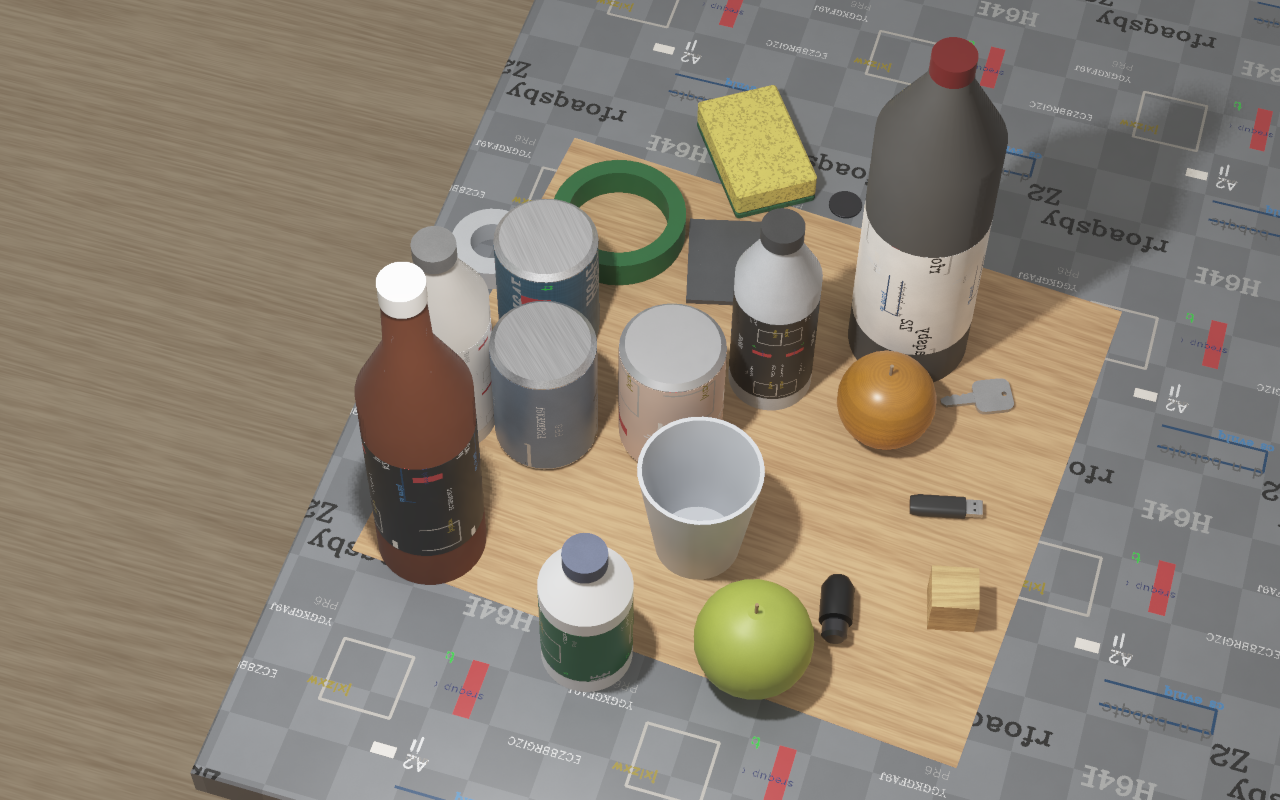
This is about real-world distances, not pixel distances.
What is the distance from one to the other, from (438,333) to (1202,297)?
0.591m

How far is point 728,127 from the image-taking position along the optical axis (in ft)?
6.254

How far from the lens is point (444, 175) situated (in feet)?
9.466

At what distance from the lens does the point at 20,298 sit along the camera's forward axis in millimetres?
2783

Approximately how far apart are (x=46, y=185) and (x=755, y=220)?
4.119ft

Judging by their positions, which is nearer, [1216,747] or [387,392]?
[387,392]

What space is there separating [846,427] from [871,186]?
0.607ft

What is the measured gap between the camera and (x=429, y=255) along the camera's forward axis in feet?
5.315

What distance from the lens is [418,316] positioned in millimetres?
1495

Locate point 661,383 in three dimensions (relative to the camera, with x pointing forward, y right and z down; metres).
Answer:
(1.676, 0.015, -0.011)

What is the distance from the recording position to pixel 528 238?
174.3cm

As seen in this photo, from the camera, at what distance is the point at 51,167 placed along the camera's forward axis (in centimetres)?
288.8

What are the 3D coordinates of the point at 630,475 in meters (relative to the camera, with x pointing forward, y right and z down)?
(1.764, -0.007, 0.054)

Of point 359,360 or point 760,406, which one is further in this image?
point 359,360

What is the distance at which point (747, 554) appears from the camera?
1.729m

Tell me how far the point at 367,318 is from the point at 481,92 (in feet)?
1.153

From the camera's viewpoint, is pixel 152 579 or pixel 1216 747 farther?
pixel 152 579
